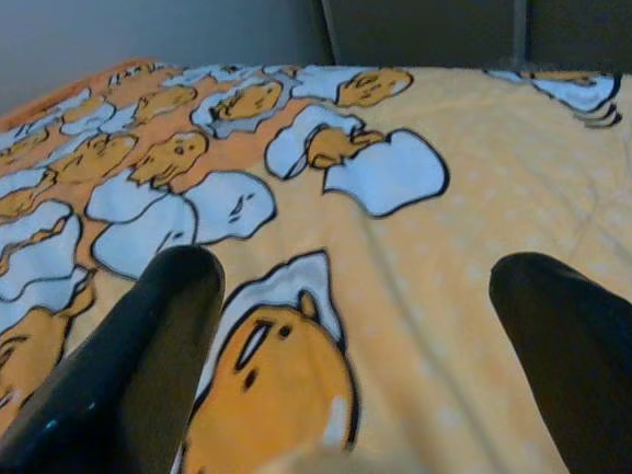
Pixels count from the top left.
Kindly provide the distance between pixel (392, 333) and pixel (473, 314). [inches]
about 2 inches
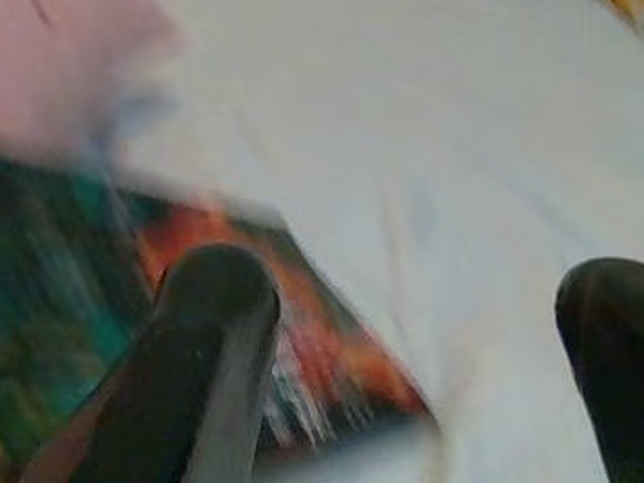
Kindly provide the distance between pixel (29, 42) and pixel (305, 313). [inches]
about 7 inches
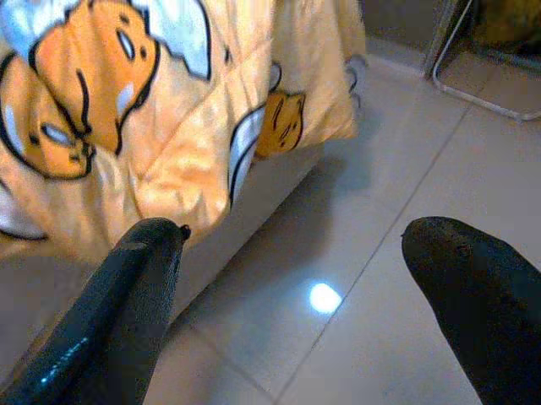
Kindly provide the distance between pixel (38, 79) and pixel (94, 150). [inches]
about 3 inches
